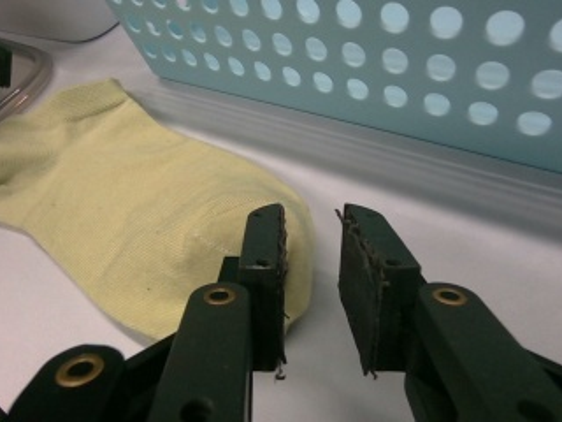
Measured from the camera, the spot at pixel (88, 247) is 15.6 cm away.
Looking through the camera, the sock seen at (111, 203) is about 16.5 cm away.
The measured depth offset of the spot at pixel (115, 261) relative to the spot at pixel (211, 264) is 2.4 cm.
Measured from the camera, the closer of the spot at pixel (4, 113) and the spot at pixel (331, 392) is the spot at pixel (331, 392).
